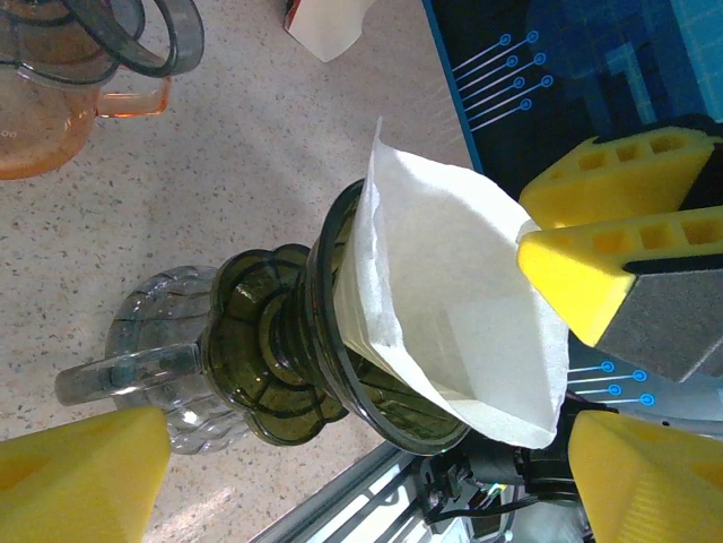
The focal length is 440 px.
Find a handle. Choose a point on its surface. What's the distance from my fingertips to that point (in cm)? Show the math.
Where the fingertips would meet: at (367, 432), depth ~ 9.3 cm
Handle: at (124, 373), depth ~ 18.0 cm
Forward = object depth - fingertip depth = 18.0 - 9.3 = 8.7 cm
Right of the fingertips ~ -9.9 cm
Down from the fingertips ~ 0.8 cm
Distance = sqrt(forward**2 + right**2 + down**2) = sqrt(8.7**2 + (-9.9)**2 + 0.8**2) = 13.2 cm
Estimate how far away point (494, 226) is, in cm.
15.0
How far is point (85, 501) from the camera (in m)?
0.067
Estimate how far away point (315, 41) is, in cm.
43.9
